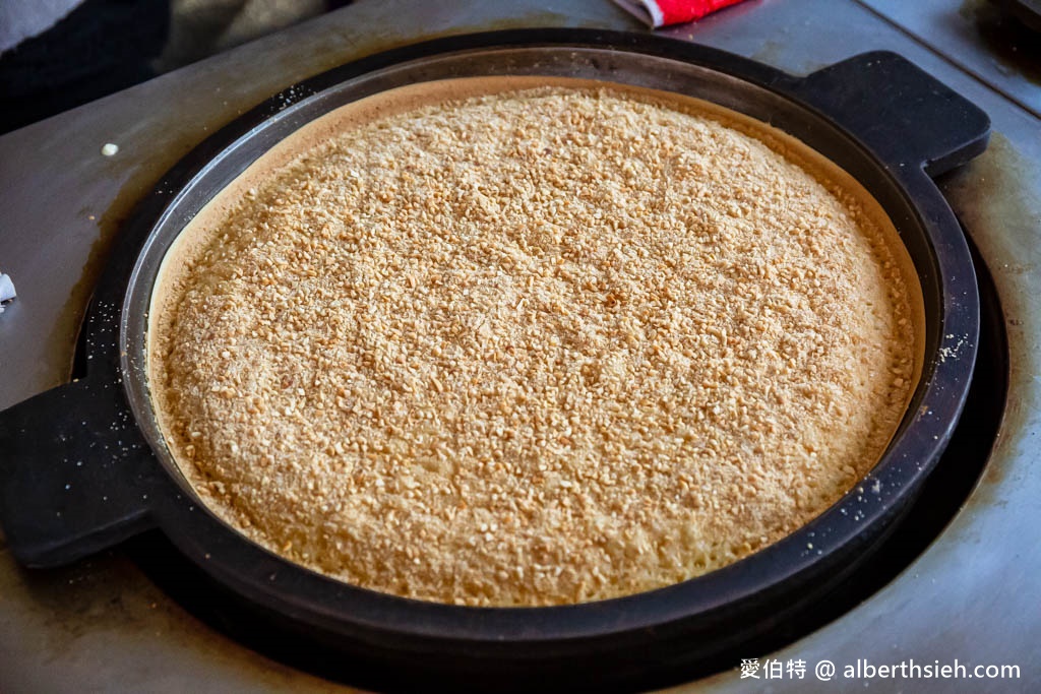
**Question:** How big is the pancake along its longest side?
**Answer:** 232 mm

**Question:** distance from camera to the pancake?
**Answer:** 418 mm

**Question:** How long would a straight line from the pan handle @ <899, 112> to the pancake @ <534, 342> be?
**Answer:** 154 mm

